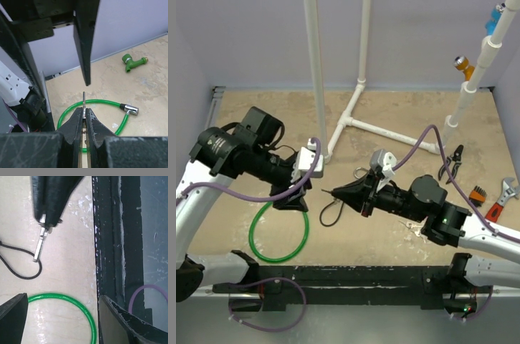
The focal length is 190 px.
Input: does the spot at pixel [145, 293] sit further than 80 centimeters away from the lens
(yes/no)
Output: No
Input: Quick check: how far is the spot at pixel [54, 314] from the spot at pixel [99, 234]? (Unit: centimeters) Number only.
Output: 20.9
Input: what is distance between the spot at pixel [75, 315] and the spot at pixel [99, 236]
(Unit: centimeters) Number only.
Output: 19.0
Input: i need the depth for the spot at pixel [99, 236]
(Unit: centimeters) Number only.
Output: 44.2
